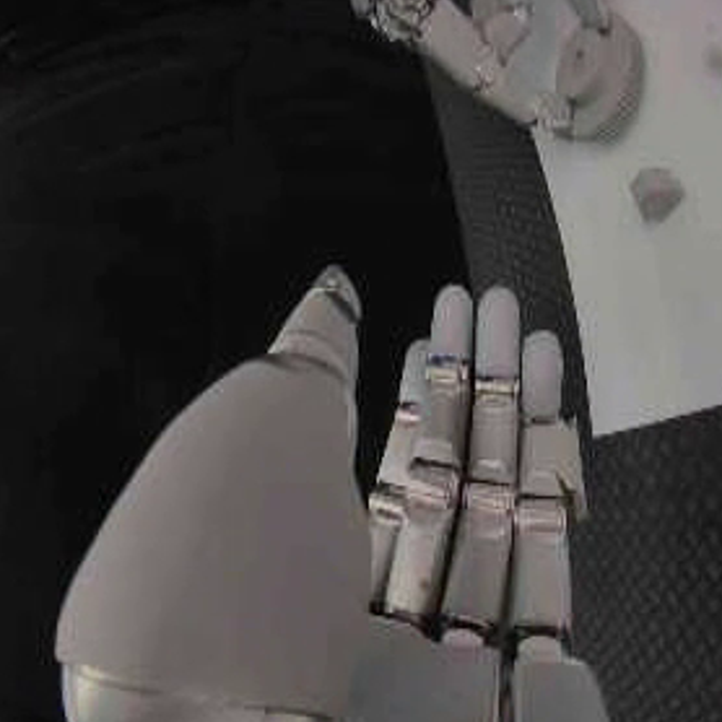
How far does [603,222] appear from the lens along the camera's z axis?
0.539 ft

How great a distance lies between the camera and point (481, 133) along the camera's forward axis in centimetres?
31.3

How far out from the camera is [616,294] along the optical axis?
159 millimetres

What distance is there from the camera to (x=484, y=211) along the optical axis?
0.322 metres

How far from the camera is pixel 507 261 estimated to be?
0.941ft

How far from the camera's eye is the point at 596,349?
0.179m
